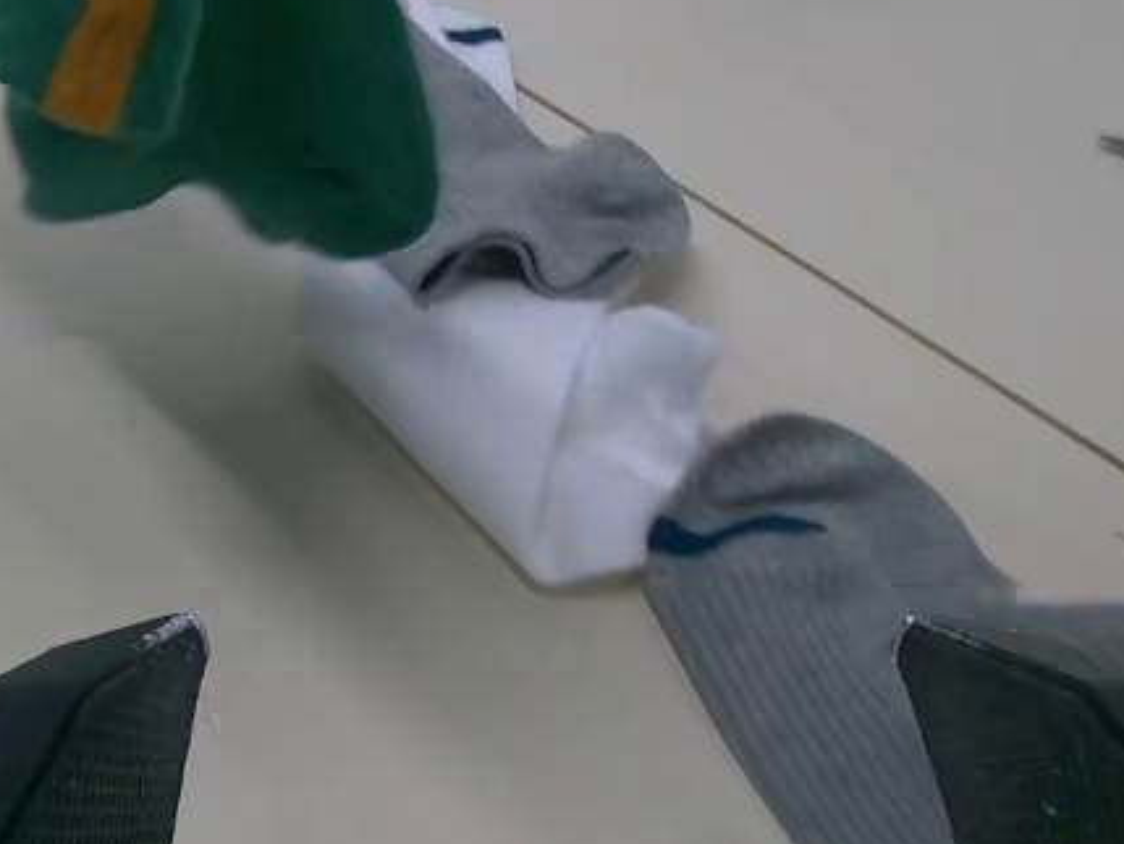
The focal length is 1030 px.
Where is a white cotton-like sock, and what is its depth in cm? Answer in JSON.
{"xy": [556, 412], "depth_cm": 23.4}
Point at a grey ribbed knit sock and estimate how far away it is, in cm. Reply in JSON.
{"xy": [800, 543], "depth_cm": 22.2}
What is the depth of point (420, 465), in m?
0.24
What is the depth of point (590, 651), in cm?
21.3
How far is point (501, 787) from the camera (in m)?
0.19
